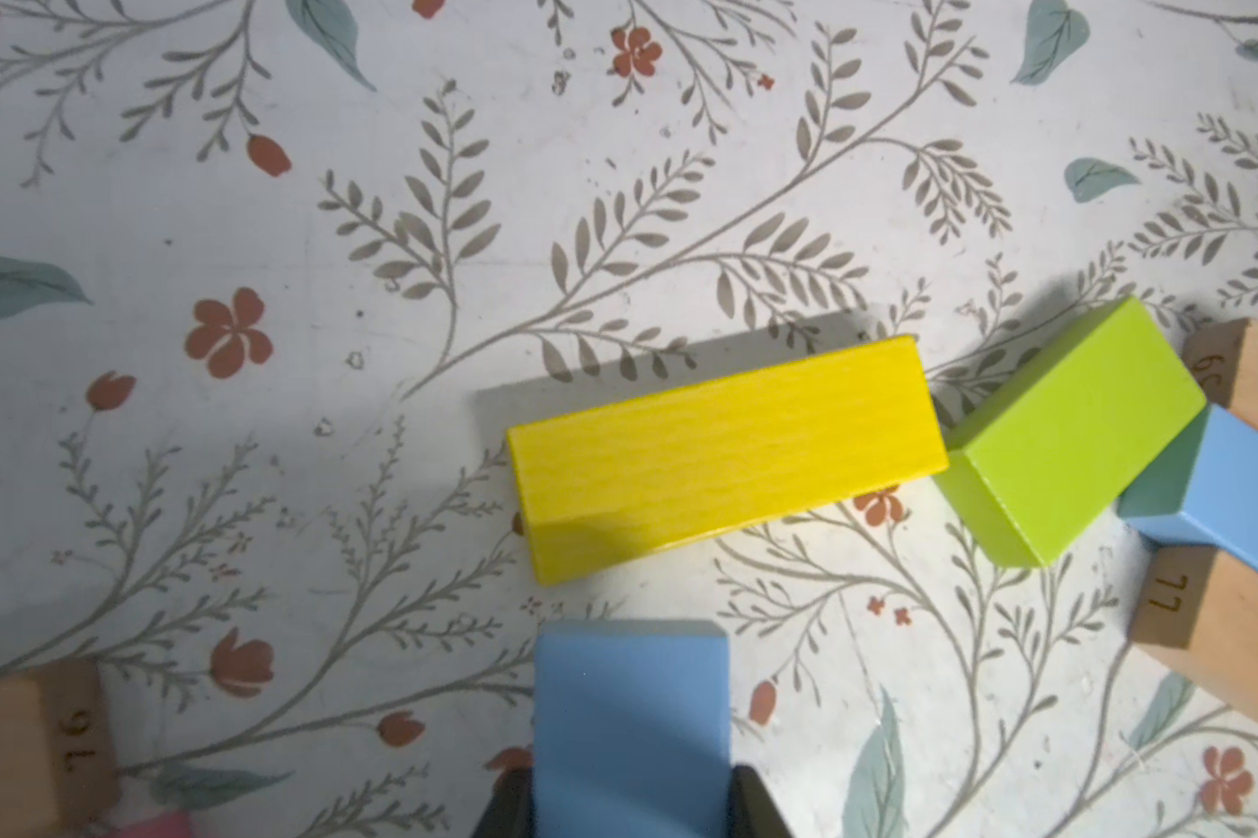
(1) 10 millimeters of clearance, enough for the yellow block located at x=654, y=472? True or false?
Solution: False.
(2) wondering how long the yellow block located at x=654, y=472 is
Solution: 88 millimeters.
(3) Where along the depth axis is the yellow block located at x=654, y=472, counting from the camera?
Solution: 118 millimeters.
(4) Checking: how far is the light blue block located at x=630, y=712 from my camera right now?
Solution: 88 millimeters.
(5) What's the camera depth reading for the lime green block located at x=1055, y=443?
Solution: 133 millimeters.
